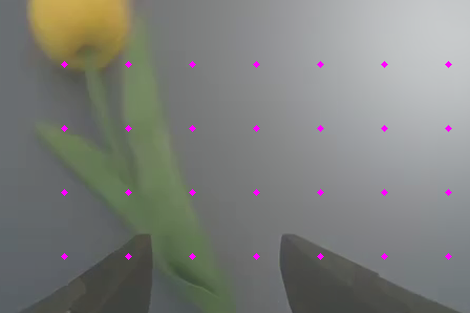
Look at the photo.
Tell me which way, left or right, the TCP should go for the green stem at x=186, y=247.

Left, that's it.

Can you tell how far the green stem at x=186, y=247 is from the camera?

118 mm.

